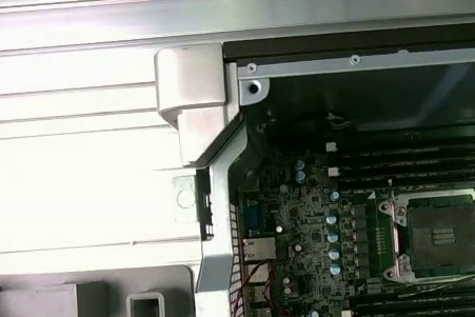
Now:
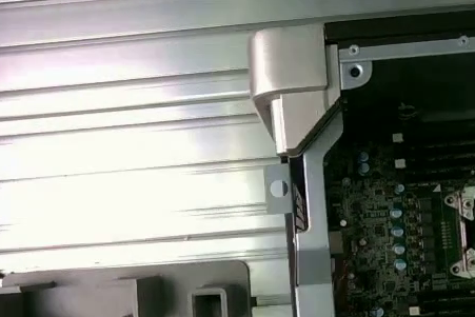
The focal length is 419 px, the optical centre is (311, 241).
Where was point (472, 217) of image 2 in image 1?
[405, 223]
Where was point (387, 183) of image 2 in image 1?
[323, 190]
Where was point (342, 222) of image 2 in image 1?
[278, 228]
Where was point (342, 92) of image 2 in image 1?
[241, 107]
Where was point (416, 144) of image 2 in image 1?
[351, 153]
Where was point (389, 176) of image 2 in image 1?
[324, 183]
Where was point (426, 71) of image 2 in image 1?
[330, 86]
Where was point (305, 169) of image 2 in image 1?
[211, 180]
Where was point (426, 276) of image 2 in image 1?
[360, 280]
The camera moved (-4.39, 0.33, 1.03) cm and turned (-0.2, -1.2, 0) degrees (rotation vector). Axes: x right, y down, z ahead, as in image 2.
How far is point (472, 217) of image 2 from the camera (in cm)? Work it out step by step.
In image 1: (405, 223)
Lens distortion: small
With the camera's turn undone = (405, 223) rotated by (0.2, 1.2, 0) degrees = (414, 221)
Shift in x = 414 - 472 = -58 px
Pixels from centre = 414 - 311 = 103 px
Depth = (focal length * move right - pixels from centre * move ahead) / shift = (419 * (-4.39) - 103 * 1.03) / (-58) = (-1839.41 - 106.09) / (-58) = -1945.5 / (-58) = 33.5 cm
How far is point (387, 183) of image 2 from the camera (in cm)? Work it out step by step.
In image 1: (323, 190)
Lens distortion: small
With the camera's turn undone = (323, 190) rotated by (0.2, 1.2, 0) degrees = (332, 188)
Shift in x = 332 - 387 = -55 px
Pixels from centre = 332 - 311 = 21 px
Depth = (focal length * move right - pixels from centre * move ahead) / shift = (419 * (-4.39) - 21 * 1.03) / (-55) = (-1839.41 - 21.63) / (-55) = -1861.04 / (-55) = 33.8 cm
